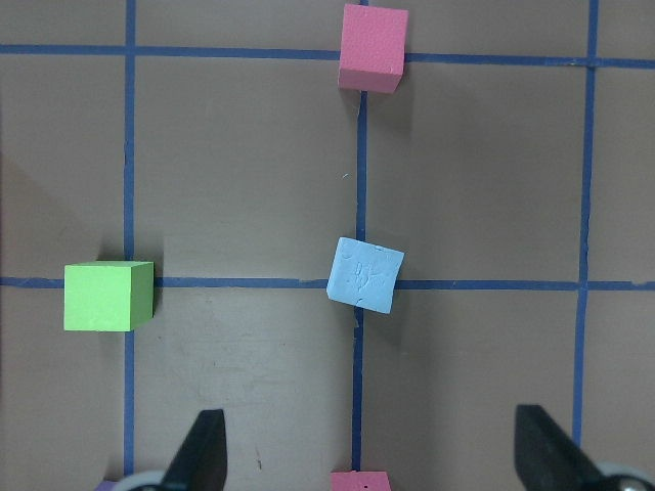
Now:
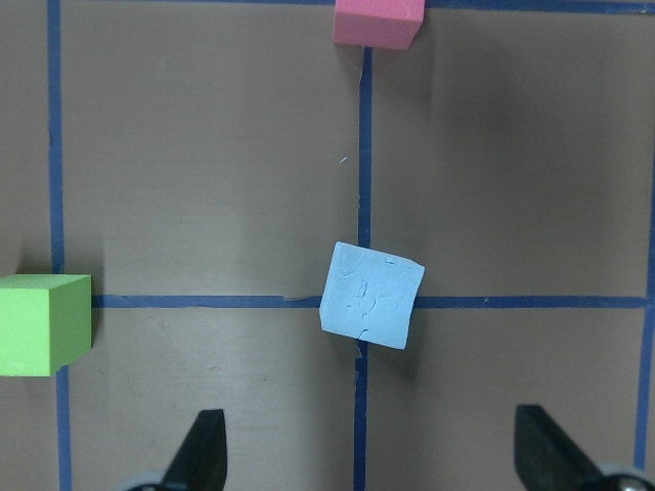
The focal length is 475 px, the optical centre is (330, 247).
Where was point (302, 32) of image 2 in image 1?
[314, 80]
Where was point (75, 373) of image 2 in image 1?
[139, 338]
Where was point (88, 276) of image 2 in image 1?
[151, 263]
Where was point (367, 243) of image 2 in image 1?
[363, 239]
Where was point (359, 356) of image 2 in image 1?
[357, 326]
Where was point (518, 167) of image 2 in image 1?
[478, 181]
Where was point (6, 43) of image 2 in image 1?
[94, 88]
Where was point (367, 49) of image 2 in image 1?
[363, 93]
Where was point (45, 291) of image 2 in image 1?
[128, 269]
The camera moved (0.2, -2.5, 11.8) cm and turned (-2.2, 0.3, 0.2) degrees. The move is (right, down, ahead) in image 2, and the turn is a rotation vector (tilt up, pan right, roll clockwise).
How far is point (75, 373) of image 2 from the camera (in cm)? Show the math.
Same point in image 1: (139, 338)
Lens distortion: small
Corrected for the turn = (139, 338) rotated by (2.2, -0.3, -0.2) degrees = (138, 320)
Disparity in x = 138 - 75 = 63 px
Pixels from centre = 138 - 330 = -192 px
Depth = (focal length * move right - pixels from centre * move ahead) / disparity = (475 * 0.2 - (-192) * 11.8) / 63 = (95 - (-2265.6)) / 63 = 2360.6 / 63 = 37.5 cm
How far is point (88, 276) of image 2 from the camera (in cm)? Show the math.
Same point in image 1: (151, 263)
Lens distortion: small
Corrected for the turn = (151, 263) rotated by (2.2, -0.3, -0.2) degrees = (148, 245)
Disparity in x = 148 - 88 = 60 px
Pixels from centre = 148 - 330 = -182 px
Depth = (focal length * move right - pixels from centre * move ahead) / disparity = (475 * 0.2 - (-182) * 11.8) / 60 = (95 - (-2147.6)) / 60 = 2242.6 / 60 = 37.4 cm
